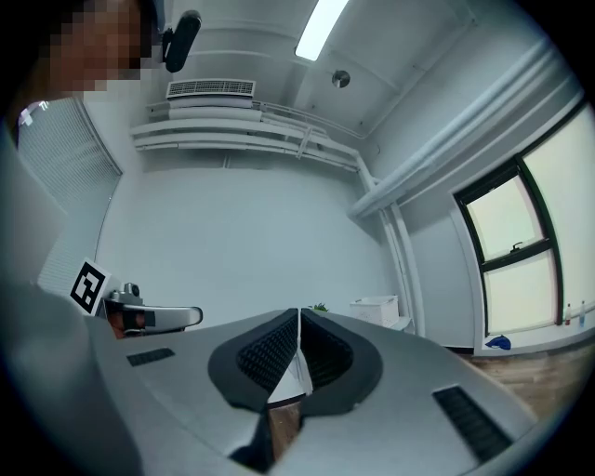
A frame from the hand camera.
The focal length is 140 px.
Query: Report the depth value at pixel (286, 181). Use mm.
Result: 1773 mm
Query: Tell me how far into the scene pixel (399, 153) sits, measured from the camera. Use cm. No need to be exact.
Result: 141 cm
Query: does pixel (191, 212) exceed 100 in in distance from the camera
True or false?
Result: False
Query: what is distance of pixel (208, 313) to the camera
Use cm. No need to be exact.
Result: 100 cm
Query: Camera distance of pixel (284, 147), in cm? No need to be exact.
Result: 155 cm
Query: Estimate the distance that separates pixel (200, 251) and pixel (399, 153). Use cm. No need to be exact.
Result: 249 cm
